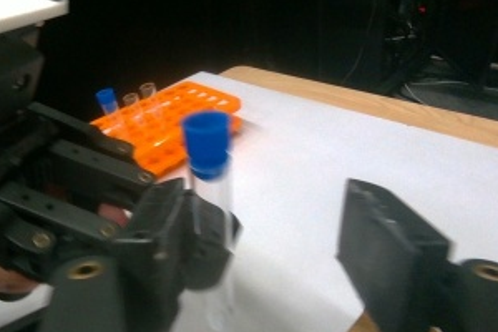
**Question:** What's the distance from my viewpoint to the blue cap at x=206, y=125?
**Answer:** Its depth is about 11.1 centimetres.

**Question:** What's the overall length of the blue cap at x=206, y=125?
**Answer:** I make the blue cap at x=206, y=125 about 2.1 centimetres.

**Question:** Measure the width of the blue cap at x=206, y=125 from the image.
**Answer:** Something like 1.3 centimetres.

